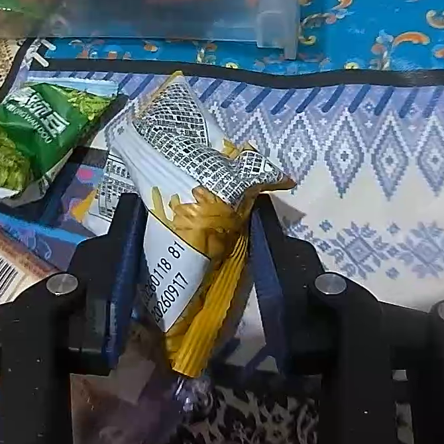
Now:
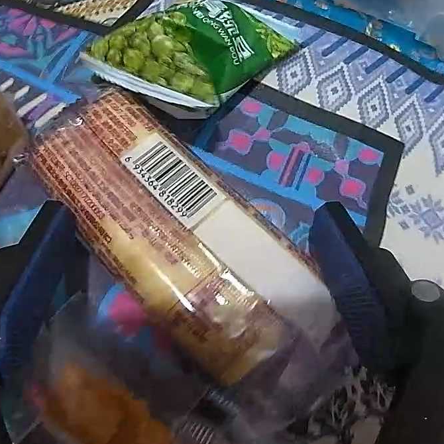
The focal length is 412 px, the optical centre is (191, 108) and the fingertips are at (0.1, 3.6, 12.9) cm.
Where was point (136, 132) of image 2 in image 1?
out of view
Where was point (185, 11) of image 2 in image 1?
out of view
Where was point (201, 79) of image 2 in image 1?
[12, 170]
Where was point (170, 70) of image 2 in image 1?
out of view
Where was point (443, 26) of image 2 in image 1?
[276, 25]
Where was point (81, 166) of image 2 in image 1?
out of view
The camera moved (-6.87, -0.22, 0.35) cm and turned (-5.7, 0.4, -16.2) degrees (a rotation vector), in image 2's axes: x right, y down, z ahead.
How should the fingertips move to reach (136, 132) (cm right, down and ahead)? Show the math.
In image 1: out of view, so can't triangulate
Estimated depth: about 12.6 cm
Right of the camera = (x - centre x) * depth / focal length = (136 - 191) * 12.6 / 412 = -1.7 cm
Down from the camera = (y - centre y) * depth / focal length = (132 - 108) * 12.6 / 412 = 0.7 cm
From the fingertips = (right, down, depth) - fingertips = (-1.7, 0.7, 12.6) - (0.1, 3.6, 12.9) = (-1.8, -2.9, -0.3) cm
Would closing now pinch that exact spot? no
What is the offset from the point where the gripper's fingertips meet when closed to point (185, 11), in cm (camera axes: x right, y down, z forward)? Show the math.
In image 1: out of view, so can't triangulate
Estimated depth: about 14.3 cm
Right of the camera = (x - centre x) * depth / focal length = (185 - 191) * 14.3 / 412 = -0.2 cm
Down from the camera = (y - centre y) * depth / focal length = (11 - 108) * 14.3 / 412 = -3.4 cm
From the fingertips = (right, down, depth) - fingertips = (-0.2, -3.4, 14.3) - (0.1, 3.6, 12.9) = (-0.3, -7.0, 1.4) cm
Would closing now pinch that exact spot? no
